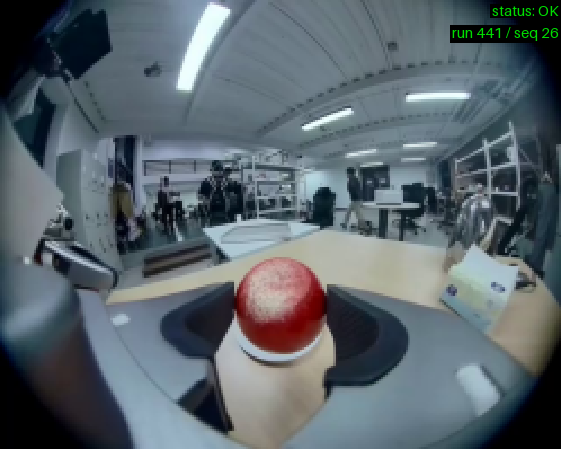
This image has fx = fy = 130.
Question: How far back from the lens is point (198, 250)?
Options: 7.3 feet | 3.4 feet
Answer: 7.3 feet

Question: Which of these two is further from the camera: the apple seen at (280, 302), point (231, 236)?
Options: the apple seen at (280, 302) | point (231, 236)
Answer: point (231, 236)

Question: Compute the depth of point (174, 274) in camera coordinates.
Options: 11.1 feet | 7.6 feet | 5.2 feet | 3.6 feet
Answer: 5.2 feet

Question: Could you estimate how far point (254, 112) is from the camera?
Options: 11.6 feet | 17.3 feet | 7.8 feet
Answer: 7.8 feet

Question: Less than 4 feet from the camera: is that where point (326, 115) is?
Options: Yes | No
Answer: No

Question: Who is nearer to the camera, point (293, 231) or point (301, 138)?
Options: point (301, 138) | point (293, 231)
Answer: point (293, 231)

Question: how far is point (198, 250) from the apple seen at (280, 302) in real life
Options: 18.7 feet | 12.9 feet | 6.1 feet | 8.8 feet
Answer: 8.8 feet

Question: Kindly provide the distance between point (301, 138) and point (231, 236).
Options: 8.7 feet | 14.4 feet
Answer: 14.4 feet

